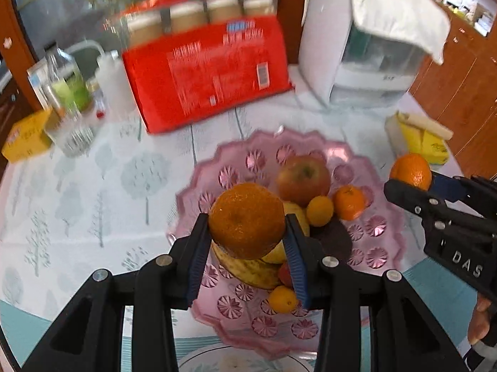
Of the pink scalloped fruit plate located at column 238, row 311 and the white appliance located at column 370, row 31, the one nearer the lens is the pink scalloped fruit plate.
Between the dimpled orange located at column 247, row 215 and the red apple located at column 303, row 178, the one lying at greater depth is the red apple.
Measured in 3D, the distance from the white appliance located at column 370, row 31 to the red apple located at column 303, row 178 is 22.8 cm.
